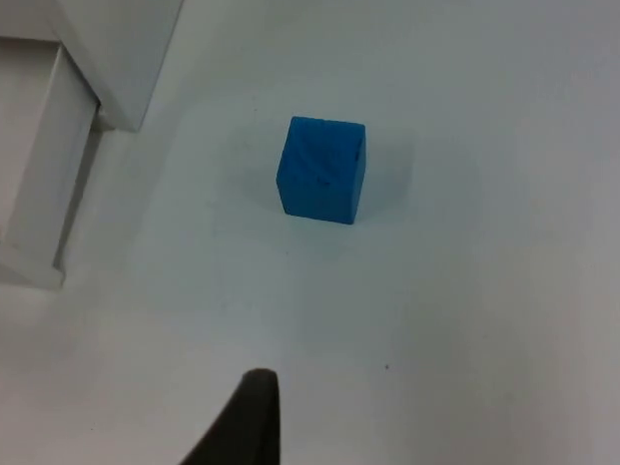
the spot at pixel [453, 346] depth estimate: 37.9 cm
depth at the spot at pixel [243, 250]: 41.9 cm
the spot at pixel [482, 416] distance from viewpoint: 36.0 cm
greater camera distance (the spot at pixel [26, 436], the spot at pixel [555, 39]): the spot at pixel [555, 39]
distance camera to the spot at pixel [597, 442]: 34.9 cm
